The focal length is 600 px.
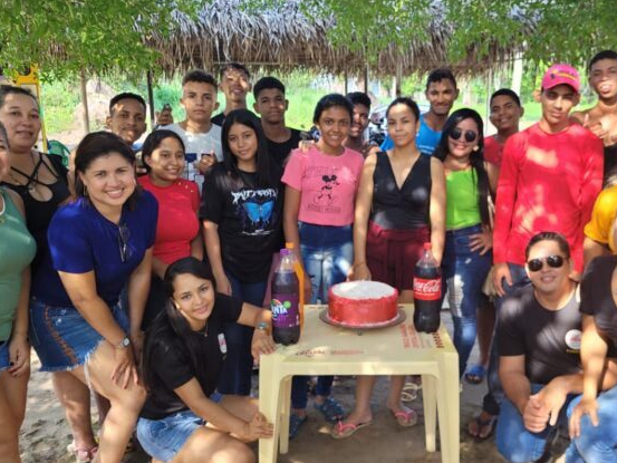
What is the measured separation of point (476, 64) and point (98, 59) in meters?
8.99

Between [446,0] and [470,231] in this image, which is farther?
[446,0]

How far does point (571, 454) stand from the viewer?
2.67m

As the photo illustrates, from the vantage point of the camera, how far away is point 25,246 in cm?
243

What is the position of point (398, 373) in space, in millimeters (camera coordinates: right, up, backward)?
(363, -570, -2373)

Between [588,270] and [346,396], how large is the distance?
6.25 ft

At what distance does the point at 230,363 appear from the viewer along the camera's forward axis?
354cm

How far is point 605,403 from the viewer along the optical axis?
100 inches

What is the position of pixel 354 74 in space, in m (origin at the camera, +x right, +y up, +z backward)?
(0.91, 3.06, -11.89)

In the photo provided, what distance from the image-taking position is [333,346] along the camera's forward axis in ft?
8.32

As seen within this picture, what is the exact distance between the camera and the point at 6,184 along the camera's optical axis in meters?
2.80

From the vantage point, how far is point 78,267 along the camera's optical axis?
8.37 feet

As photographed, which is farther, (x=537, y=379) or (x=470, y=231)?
(x=470, y=231)

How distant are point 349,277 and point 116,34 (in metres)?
1.74

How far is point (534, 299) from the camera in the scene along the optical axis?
2.89 m

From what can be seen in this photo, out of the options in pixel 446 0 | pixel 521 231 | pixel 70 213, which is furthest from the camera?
pixel 446 0

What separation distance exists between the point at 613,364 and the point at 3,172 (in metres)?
2.73

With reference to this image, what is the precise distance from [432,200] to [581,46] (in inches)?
107

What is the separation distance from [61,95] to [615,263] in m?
30.6

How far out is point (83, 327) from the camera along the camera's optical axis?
9.09 ft

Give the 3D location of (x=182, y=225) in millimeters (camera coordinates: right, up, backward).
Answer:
(-670, 27, -3283)

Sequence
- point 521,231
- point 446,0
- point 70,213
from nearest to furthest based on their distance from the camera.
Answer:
point 70,213, point 521,231, point 446,0

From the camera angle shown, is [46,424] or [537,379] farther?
[46,424]
